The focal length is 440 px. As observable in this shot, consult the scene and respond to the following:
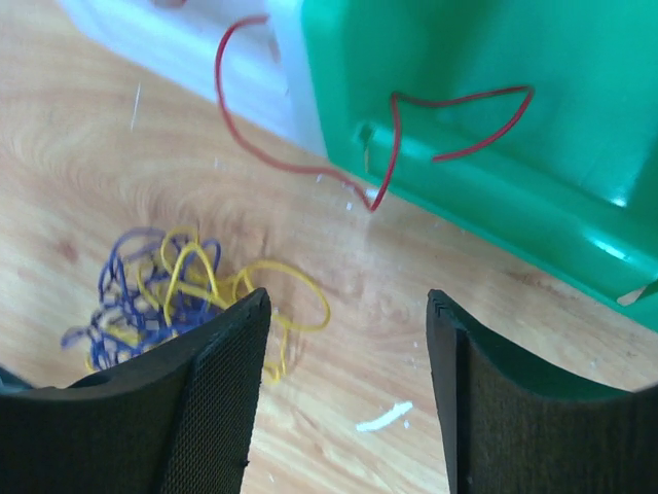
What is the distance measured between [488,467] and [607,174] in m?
0.117

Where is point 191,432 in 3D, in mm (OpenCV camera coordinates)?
(-25, 34, 84)

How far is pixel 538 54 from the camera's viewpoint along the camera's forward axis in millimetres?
146

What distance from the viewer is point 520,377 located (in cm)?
7.4

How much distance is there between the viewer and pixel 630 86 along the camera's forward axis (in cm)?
13.6

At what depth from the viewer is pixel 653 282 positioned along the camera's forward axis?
0.115 metres

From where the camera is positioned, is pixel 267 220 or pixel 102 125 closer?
pixel 267 220

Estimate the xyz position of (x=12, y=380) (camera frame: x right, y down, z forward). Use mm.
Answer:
(-230, 97, 343)

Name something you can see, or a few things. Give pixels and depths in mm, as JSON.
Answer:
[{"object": "green bin", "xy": [573, 124], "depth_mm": 146}, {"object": "small white scrap", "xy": [386, 418], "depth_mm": 210}]

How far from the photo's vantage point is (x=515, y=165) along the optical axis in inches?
4.98

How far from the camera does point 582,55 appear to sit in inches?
5.51

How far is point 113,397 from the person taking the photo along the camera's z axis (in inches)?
2.42

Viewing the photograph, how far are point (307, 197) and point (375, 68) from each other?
0.286 feet

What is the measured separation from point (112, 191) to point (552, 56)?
0.223 meters

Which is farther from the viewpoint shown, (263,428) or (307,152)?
(263,428)

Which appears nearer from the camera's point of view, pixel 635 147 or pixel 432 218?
pixel 635 147

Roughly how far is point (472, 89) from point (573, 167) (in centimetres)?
4.6

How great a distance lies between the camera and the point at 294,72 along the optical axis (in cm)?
11.9
